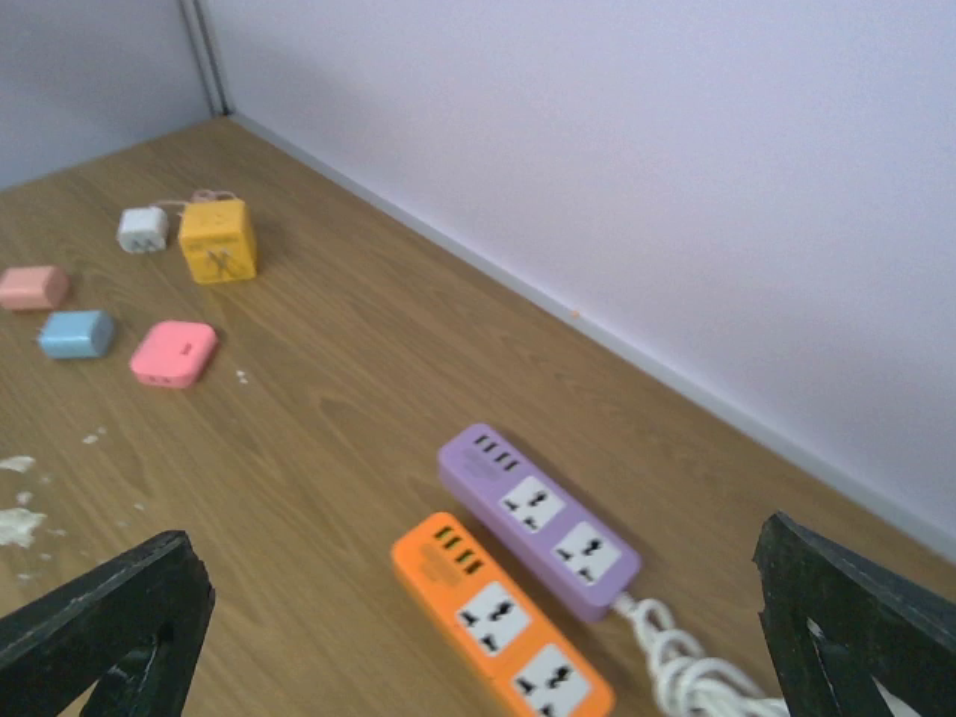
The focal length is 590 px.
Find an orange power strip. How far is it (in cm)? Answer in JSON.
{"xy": [513, 646], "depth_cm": 34.5}
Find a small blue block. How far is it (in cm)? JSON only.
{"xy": [75, 335], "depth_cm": 50.2}
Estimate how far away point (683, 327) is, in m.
0.520
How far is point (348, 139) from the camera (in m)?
0.715
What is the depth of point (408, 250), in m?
0.650
